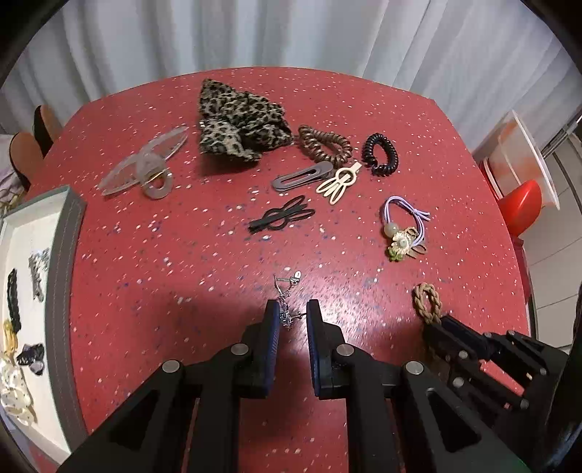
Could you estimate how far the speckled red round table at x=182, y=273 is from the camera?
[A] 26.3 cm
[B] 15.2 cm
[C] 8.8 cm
[B] 15.2 cm
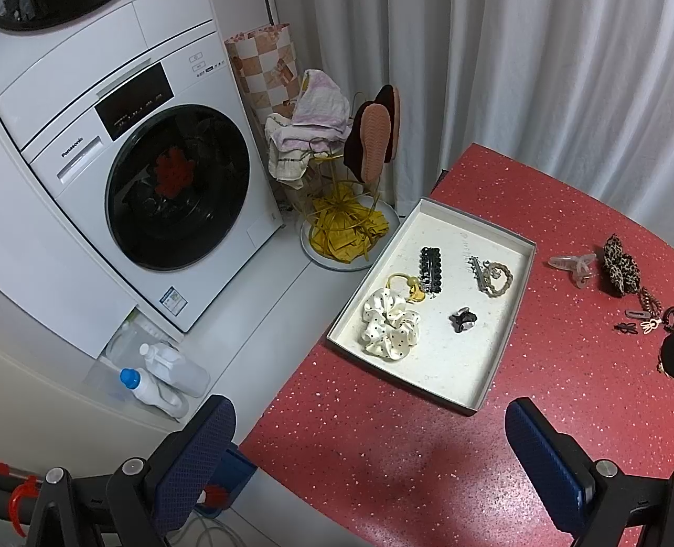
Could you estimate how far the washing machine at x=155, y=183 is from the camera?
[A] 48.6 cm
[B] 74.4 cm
[B] 74.4 cm
